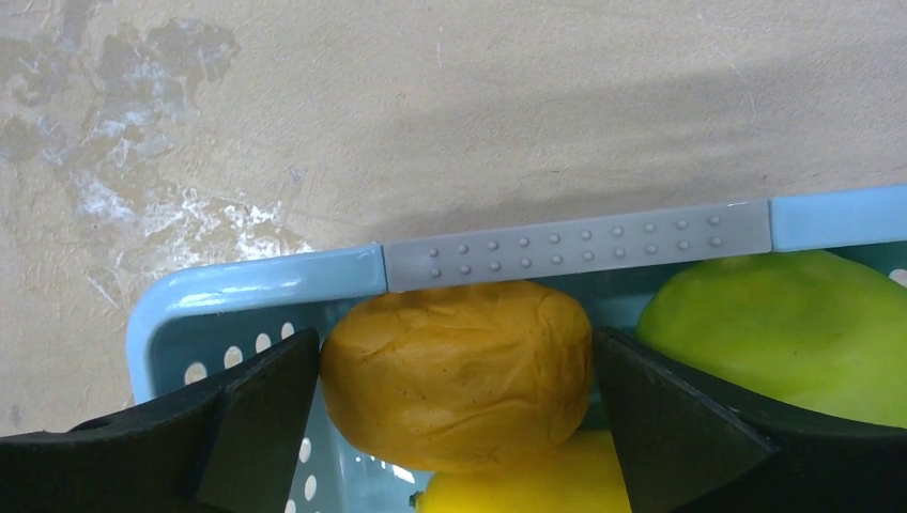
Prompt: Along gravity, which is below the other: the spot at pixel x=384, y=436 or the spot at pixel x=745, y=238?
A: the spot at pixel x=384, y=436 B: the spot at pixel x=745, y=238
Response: A

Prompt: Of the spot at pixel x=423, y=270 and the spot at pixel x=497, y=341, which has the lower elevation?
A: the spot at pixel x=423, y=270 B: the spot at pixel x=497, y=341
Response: B

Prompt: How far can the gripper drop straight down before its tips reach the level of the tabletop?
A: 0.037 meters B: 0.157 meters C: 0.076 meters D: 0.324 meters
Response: A

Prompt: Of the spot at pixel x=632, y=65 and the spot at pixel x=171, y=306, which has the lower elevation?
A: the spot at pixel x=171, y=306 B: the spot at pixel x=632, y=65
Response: B

